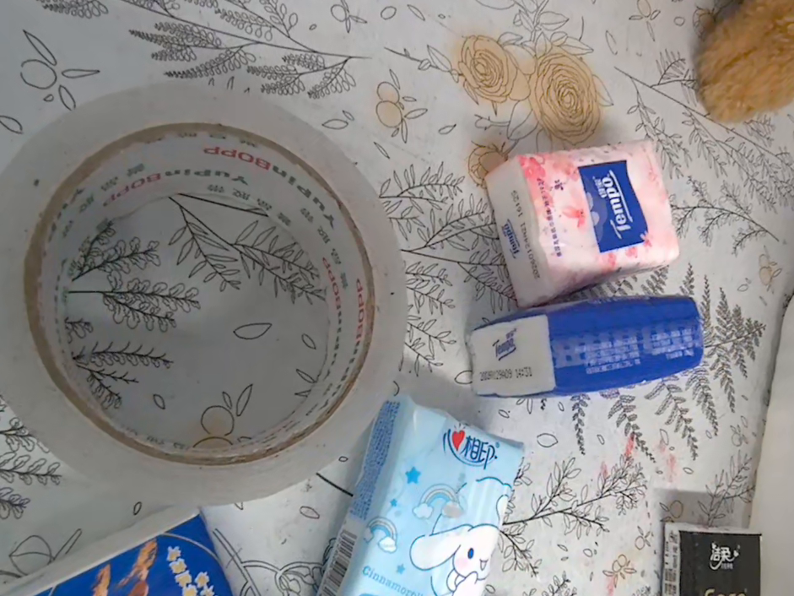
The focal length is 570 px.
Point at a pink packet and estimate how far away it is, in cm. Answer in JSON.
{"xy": [580, 206], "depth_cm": 22.2}
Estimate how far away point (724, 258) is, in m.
0.308
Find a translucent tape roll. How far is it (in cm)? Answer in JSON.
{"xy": [186, 262], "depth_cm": 17.9}
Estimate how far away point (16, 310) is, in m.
0.122
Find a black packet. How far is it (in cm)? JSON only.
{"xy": [710, 558], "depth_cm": 25.3}
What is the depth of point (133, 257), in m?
0.172
